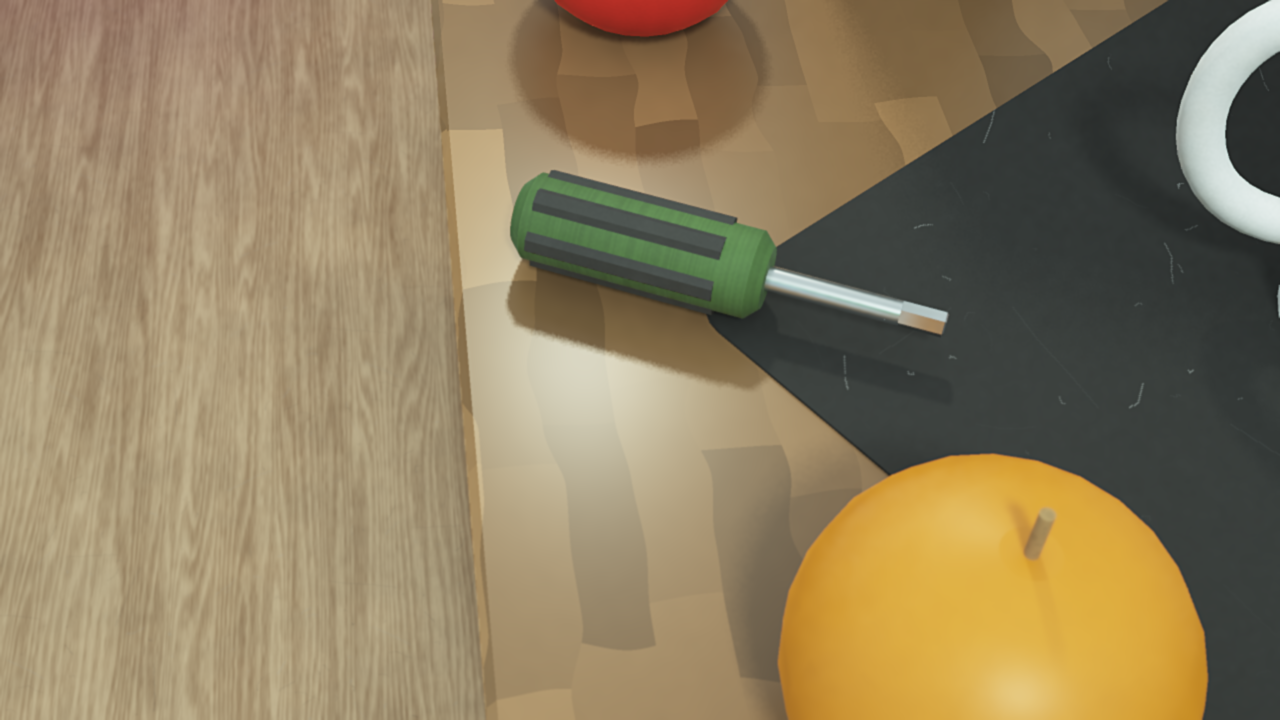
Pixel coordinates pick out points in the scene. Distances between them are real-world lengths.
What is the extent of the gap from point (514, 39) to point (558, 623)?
180mm

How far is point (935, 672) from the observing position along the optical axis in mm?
229

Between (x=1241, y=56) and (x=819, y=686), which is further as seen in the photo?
(x=1241, y=56)

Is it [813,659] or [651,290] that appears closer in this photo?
[813,659]

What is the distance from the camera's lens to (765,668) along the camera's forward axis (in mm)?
293

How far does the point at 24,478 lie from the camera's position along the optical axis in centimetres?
111.3

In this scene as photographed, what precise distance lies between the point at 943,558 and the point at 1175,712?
0.041 m

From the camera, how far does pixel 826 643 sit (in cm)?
24.2

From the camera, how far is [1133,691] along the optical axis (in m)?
0.229

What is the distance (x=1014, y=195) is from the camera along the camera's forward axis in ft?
1.254

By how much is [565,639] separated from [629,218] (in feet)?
0.313

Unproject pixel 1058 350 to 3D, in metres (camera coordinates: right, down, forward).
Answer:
(0.094, -0.002, 0.349)

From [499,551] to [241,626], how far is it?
784 millimetres

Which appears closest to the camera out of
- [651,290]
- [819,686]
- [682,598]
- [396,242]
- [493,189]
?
[819,686]

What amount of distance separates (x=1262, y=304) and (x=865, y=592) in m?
0.171

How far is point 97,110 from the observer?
137.7 cm

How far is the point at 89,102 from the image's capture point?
1.383 metres

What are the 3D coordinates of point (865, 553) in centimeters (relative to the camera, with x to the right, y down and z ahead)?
(3.5, 3.0, 24.4)

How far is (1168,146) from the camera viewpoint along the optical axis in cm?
39.7

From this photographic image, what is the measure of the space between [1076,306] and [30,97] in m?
1.230

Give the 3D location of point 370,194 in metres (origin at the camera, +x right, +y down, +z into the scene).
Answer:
(-0.228, -0.140, 1.322)

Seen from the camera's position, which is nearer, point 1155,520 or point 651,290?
point 1155,520

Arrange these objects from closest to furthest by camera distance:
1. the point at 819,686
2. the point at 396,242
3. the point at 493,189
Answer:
the point at 819,686
the point at 493,189
the point at 396,242
